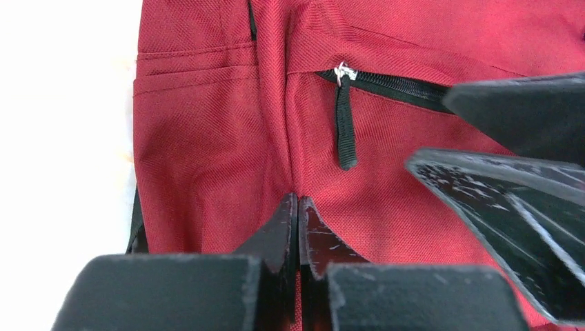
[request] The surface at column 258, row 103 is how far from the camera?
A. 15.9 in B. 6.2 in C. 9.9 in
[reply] B. 6.2 in
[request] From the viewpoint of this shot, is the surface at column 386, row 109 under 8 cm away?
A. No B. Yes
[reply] A. No
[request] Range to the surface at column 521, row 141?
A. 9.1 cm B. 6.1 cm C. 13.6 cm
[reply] C. 13.6 cm
